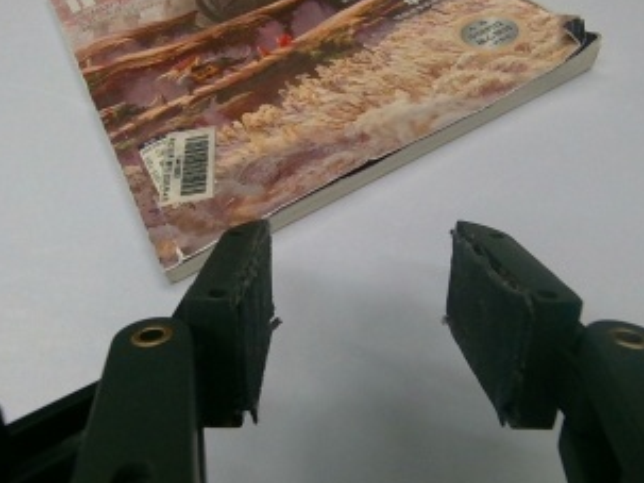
Say the depth of point (290,11). Report lengths in cm. A rough figure will do.
About 23cm.

If I drew a straight line from the magazine at (322,84) to point (145,177), how long would it be in cm? A rough figure will do.
Roughly 8cm.

